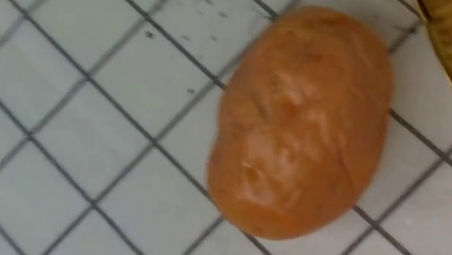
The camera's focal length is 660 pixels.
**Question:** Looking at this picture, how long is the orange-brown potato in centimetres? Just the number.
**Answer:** 9.1

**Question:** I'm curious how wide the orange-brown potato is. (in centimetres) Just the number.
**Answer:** 6.2

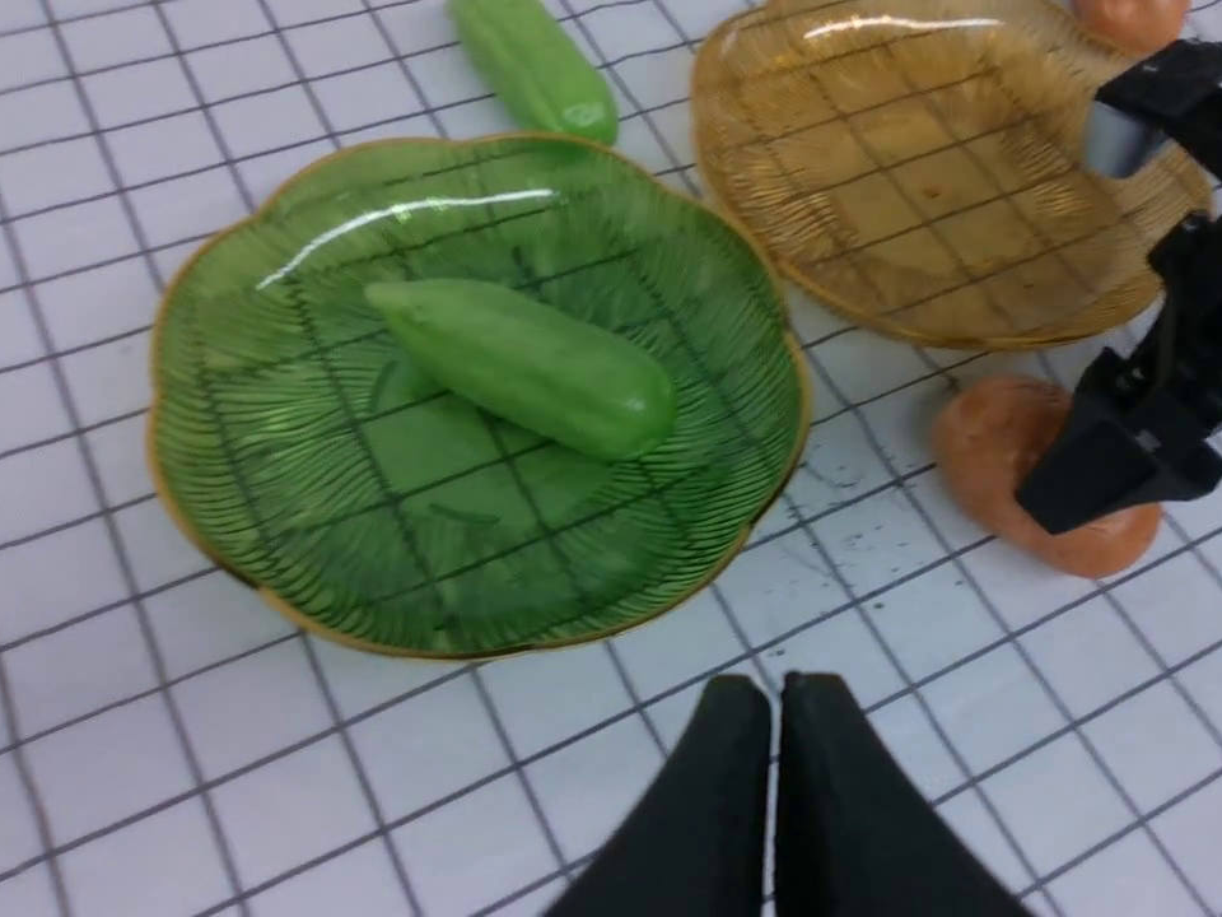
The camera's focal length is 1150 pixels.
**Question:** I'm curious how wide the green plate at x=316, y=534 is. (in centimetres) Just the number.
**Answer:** 24.3

